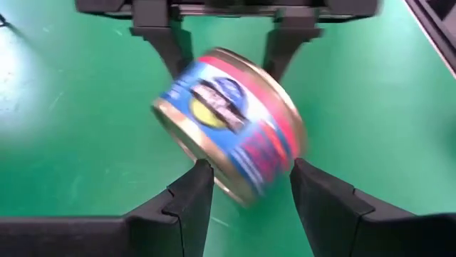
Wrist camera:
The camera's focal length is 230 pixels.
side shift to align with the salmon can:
Left 1.2 cm.
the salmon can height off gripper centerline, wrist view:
Up 2.8 cm.
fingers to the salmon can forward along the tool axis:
0.5 cm.
